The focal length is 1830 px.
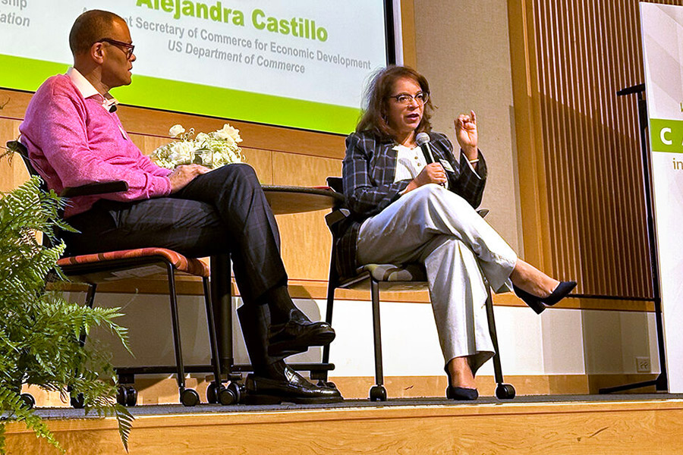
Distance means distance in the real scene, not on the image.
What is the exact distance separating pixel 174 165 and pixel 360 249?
2.12ft

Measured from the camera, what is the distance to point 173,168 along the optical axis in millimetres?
5648

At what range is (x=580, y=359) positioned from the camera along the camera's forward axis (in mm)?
8844

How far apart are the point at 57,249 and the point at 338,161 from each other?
5234mm

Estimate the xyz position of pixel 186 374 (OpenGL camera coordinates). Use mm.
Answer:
(-549, -520, -6480)

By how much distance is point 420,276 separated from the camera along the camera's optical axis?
18.3 ft

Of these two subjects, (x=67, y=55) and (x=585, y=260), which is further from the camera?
(x=585, y=260)

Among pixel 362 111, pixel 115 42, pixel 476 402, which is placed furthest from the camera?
pixel 362 111

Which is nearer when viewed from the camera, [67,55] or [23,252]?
[23,252]

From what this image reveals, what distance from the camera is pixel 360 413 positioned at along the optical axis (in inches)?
143

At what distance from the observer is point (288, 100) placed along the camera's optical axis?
7.93m

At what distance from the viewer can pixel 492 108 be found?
912cm

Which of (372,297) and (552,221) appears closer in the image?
(372,297)

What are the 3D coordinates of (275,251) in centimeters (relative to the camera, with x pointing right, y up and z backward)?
(-17, -6, -460)

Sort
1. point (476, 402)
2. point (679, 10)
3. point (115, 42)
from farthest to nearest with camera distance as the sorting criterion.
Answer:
1. point (679, 10)
2. point (115, 42)
3. point (476, 402)

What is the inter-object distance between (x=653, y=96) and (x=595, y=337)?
1407 millimetres

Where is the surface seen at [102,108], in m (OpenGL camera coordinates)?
(-0.68, 0.34, -5.20)

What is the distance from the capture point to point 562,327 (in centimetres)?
872

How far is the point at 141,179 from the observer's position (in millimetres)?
4832

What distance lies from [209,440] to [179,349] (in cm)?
179

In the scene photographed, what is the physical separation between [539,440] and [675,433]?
59cm

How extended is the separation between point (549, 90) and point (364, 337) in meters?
2.51

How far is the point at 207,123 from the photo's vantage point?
24.2ft
